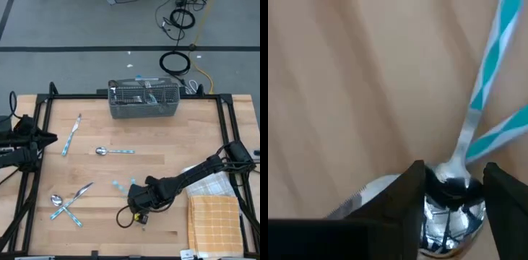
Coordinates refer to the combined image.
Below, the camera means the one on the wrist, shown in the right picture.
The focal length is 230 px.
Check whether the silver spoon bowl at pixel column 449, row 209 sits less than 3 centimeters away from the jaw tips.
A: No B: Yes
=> B
